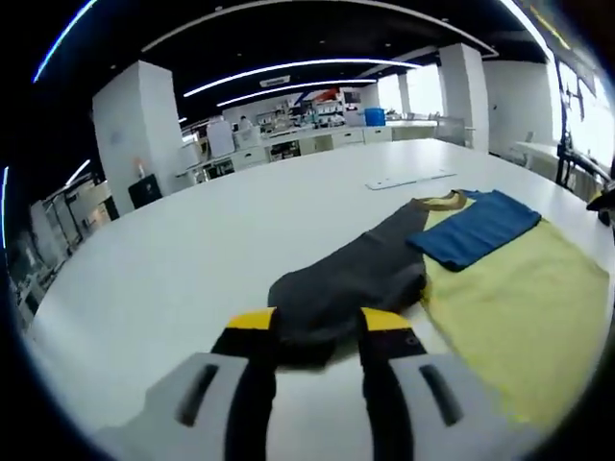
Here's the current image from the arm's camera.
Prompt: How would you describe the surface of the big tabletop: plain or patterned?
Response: Plain and smooth

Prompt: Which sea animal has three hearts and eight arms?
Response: An octopus

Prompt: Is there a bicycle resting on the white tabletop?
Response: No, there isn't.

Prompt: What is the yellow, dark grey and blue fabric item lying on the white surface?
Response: It is a piece of clothing that looks like a shirt.

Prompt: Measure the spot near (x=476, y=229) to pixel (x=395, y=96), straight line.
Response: 713.5 centimeters

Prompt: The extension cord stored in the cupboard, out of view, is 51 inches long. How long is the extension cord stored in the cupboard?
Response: 51 inches

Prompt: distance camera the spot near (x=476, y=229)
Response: 24.4 centimeters

